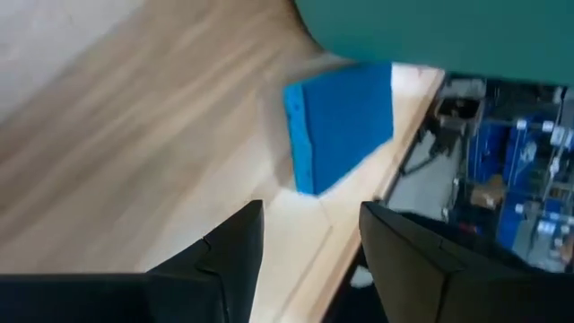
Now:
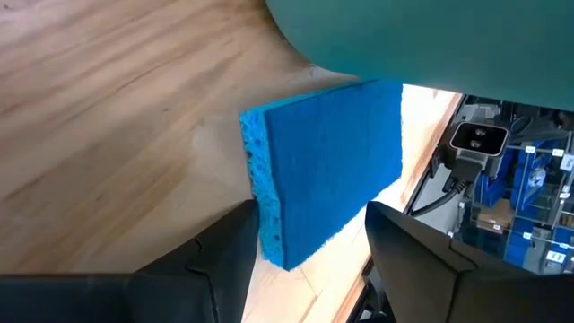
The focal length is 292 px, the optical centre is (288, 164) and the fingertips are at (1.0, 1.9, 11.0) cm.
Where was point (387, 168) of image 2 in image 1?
[381, 128]
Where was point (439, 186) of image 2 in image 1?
[426, 149]
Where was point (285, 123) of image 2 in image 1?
[315, 93]
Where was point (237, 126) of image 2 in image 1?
[278, 97]
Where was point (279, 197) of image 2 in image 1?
[311, 143]
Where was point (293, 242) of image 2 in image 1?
[320, 175]
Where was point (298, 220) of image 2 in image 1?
[323, 160]
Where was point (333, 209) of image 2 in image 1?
[346, 156]
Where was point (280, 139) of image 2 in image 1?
[312, 104]
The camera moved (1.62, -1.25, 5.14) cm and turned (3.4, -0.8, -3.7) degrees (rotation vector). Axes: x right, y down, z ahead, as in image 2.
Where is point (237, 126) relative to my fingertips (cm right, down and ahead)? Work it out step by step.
In image 1: (278, 97)
Lens distortion: small
With the camera's turn undone = (278, 97) rotated by (-3.4, 0.8, 3.7) degrees = (286, 115)
Parallax in x = 286 - 237 = 49 px
Pixels from centre = 286 - 288 = -2 px
Depth = (focal length * move right - pixels from centre * move ahead) / parallax = (292 * 1.62 - (-2) * 5.14) / 49 = (473.04 - (-10.28)) / 49 = 483.32 / 49 = 9.9 cm
Right of the camera = (x - centre x) * depth / focal length = (237 - 288) * 9.9 / 292 = -1.7 cm
Down from the camera = (y - centre y) * depth / focal length = (126 - 164) * 9.9 / 292 = -1.3 cm
From the fingertips = (right, down, depth) - fingertips = (-1.7, -1.3, 9.9) - (1.0, 1.9, 11.0) = (-2.7, -3.2, -1.1) cm
Between the fingers? no
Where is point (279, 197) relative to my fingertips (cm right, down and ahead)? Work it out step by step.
In image 1: (311, 143)
Lens distortion: small
With the camera's turn undone = (311, 143) rotated by (-3.4, 0.8, 3.7) degrees = (316, 162)
Parallax in x = 316 - 279 = 37 px
Pixels from centre = 316 - 288 = 28 px
Depth = (focal length * move right - pixels from centre * move ahead) / parallax = (292 * 1.62 - 28 * 5.14) / 37 = (473.04 - 143.92) / 37 = 329.12 / 37 = 8.9 cm
Right of the camera = (x - centre x) * depth / focal length = (279 - 288) * 8.9 / 292 = -0.3 cm
Down from the camera = (y - centre y) * depth / focal length = (197 - 164) * 8.9 / 292 = 1.0 cm
From the fingertips = (right, down, depth) - fingertips = (-0.3, 1.0, 8.9) - (1.0, 1.9, 11.0) = (-1.3, -0.9, -2.1) cm
Between the fingers? maybe
